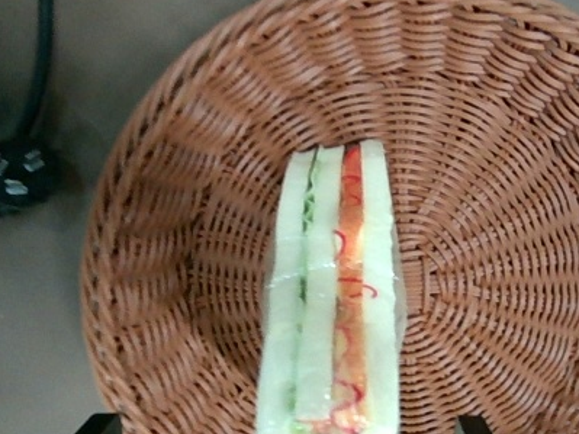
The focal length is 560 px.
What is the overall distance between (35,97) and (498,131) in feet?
0.789

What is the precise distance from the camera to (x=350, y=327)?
20.8 cm

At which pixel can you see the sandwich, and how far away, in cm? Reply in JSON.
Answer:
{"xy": [331, 308], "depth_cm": 21.3}

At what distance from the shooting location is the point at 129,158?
25.5cm

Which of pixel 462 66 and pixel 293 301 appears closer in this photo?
pixel 293 301

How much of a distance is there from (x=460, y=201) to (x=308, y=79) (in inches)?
3.89

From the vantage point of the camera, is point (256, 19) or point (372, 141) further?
point (372, 141)

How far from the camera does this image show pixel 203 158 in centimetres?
28.7

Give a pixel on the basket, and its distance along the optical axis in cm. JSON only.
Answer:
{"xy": [563, 251], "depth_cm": 28.2}

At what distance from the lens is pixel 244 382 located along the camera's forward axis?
0.304m

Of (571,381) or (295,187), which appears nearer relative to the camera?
(295,187)

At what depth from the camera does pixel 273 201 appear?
0.953 feet

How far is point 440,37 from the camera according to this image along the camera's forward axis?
0.263m

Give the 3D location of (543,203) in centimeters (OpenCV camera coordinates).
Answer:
(13.1, -0.7, 28.0)

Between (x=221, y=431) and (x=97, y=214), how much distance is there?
129 millimetres

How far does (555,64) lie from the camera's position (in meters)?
0.251

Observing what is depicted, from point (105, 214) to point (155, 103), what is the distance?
5.4 centimetres

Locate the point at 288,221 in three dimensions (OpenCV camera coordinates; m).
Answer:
(0.000, 0.002, 0.248)

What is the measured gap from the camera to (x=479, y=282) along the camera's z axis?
0.285 m
